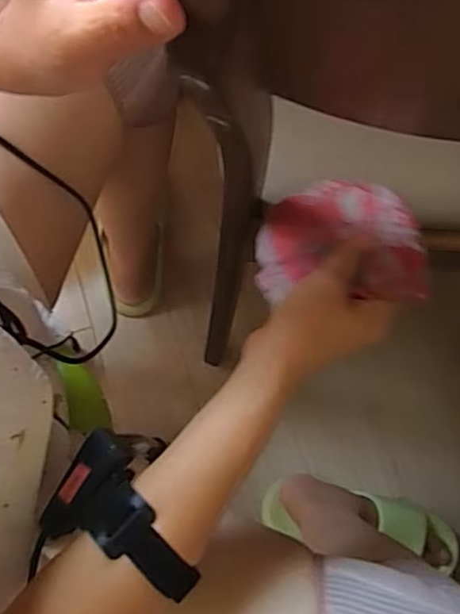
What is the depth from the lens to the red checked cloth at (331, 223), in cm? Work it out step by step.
Edges: (254, 251), (426, 251)
Actual size across the line of sight ≈ 13.2 cm
Size in the image = 426 − 254 = 172 px
Focal length ≈ 580 px
Depth = focal length × actual size ÷ size in the image = 580 × 13.2 ÷ 172 = 44.5 cm
